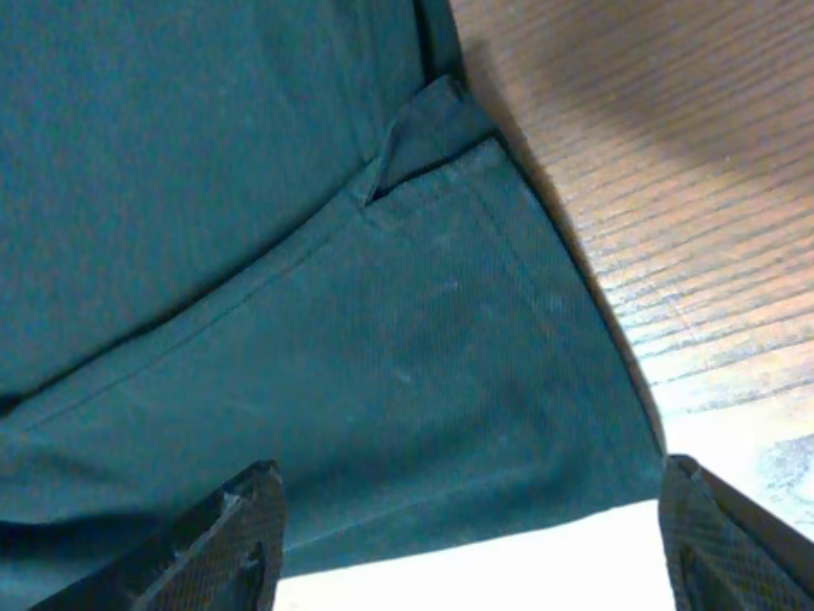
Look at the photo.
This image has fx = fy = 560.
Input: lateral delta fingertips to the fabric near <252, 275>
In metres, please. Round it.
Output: 0.08m to the left
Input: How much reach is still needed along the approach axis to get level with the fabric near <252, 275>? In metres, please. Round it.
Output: 0.13m
